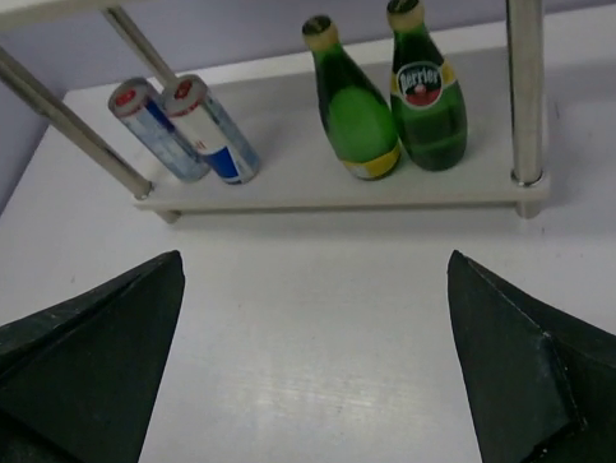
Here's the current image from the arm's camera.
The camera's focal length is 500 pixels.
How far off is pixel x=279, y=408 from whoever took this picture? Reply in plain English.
From the lens, pixel x=279, y=408 is about 51.7 centimetres away.
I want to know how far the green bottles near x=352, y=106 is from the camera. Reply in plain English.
The estimated depth of the green bottles near x=352, y=106 from the camera is 44.7 centimetres.
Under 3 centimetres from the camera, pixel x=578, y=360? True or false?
false
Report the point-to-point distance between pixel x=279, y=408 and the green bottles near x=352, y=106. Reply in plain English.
The segment joining pixel x=279, y=408 and the green bottles near x=352, y=106 has a length of 30.8 centimetres.
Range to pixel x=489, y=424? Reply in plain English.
In camera coordinates, pixel x=489, y=424 has a depth of 10.8 centimetres.
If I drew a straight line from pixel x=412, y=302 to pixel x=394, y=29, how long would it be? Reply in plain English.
The actual distance between pixel x=412, y=302 and pixel x=394, y=29 is close to 27.1 centimetres.
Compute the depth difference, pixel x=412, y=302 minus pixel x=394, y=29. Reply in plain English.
Subtracting the depth of pixel x=394, y=29 from that of pixel x=412, y=302 gives 13.6 centimetres.
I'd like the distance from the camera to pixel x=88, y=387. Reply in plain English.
The camera is separated from pixel x=88, y=387 by 9.7 centimetres.
